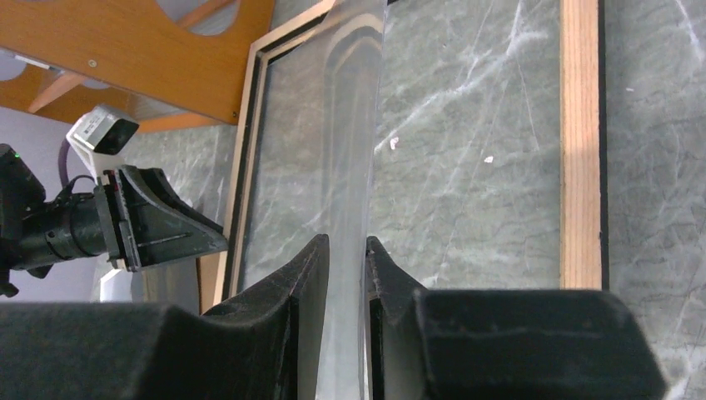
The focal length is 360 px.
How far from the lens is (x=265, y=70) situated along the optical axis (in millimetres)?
408

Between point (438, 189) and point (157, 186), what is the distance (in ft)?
0.982

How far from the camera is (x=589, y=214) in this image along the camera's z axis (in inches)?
6.65

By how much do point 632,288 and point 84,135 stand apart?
16.76 inches

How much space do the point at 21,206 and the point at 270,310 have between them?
383 mm

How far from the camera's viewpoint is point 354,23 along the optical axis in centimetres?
32.5

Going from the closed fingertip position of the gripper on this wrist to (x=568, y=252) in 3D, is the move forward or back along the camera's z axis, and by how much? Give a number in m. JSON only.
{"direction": "forward", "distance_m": 0.024}

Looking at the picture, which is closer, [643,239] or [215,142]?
[643,239]

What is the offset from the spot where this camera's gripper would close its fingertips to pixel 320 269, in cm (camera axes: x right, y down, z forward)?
(-0.7, 0.5, -2.8)

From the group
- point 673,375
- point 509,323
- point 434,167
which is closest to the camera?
point 509,323

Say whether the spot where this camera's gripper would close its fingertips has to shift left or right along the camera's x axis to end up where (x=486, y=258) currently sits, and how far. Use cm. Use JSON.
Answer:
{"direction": "right", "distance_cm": 8.0}

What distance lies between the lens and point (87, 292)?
2.509ft

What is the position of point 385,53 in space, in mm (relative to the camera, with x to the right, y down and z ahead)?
(21, -117, 293)

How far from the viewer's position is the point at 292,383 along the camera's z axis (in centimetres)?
7.4

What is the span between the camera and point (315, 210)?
0.319m

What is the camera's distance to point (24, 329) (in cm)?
3.2

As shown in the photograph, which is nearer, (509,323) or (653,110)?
(509,323)

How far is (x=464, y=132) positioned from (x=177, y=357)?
0.225m

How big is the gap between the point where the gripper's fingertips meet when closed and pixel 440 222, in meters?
0.103

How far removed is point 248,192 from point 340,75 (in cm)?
16.1

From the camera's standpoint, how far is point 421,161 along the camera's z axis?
253mm

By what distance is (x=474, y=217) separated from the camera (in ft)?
0.720

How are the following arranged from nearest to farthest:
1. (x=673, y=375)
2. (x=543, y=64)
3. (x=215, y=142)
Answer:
(x=673, y=375), (x=543, y=64), (x=215, y=142)

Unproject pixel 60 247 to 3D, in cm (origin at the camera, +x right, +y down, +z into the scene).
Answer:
(-28.3, 4.7, 33.7)

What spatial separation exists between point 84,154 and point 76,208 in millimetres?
52

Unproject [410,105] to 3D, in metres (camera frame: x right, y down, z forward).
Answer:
(0.037, -0.069, 0.268)

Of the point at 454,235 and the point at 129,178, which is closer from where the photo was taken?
the point at 454,235
